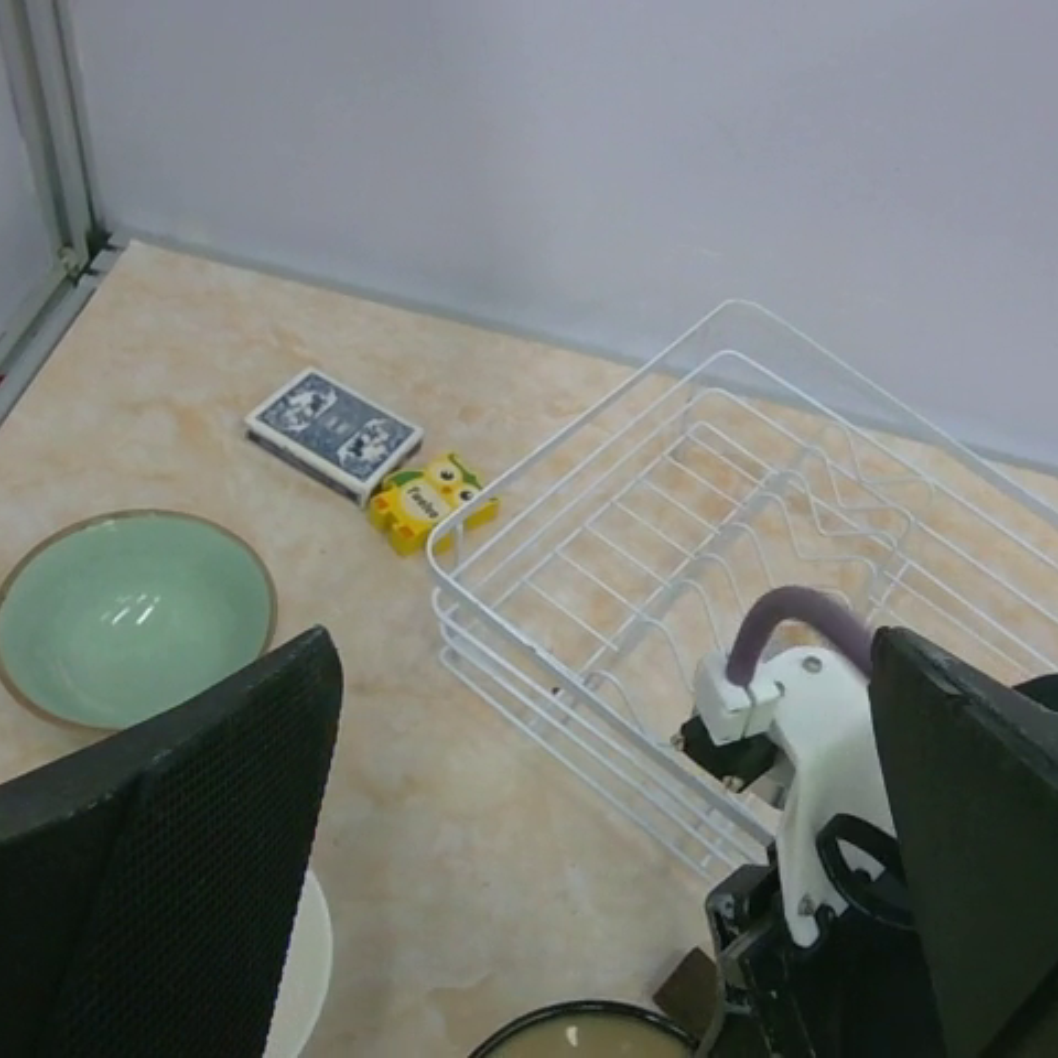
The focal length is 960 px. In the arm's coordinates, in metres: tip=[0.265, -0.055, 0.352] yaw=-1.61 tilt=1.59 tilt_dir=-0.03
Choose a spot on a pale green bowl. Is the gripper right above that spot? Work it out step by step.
Pale green bowl: at (133, 605)
Where the gripper would land: below the picture
Error right in the picture ≈ -0.162 m
Error up in the picture ≈ 0.195 m
Picture right, in the arm's axes = (cos(yaw), sin(yaw)) = (cos(-1.61), sin(-1.61)) = (-0.039, -0.999)
Picture up, in the arm's axes = (-sin(yaw), cos(yaw)) = (0.999, -0.039)
Move = error right × picture right + error up × picture up = -0.162 × (-0.039, -0.999) + 0.195 × (0.999, -0.039) = (0.201, 0.154) m
Goal = tip + move = (0.265, -0.055) + (0.201, 0.154) = (0.466, 0.099) m
Distance to move = √(0.201² + 0.154²) = 0.253 m
Lined up (within 0.02 m)? 0.253 ≥ 0.02, so no
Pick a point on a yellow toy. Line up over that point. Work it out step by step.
Yellow toy: at (424, 494)
Where the gripper would land: below the picture
Error right in the picture ≈ -0.032 m
Error up in the picture ≈ 0.308 m
Picture right, in the arm's axes = (cos(yaw), sin(yaw)) = (cos(-1.61), sin(-1.61)) = (-0.039, -0.999)
Picture up, in the arm's axes = (-sin(yaw), cos(yaw)) = (0.999, -0.039)
Move = error right × picture right + error up × picture up = -0.032 × (-0.039, -0.999) + 0.308 × (0.999, -0.039) = (0.309, 0.020) m
Goal = tip + move = (0.265, -0.055) + (0.309, 0.020) = (0.574, -0.035) m
Distance to move = √(0.309² + 0.020²) = 0.310 m
Already lined up (within 0.02 m)? 0.310 ≥ 0.02, so no
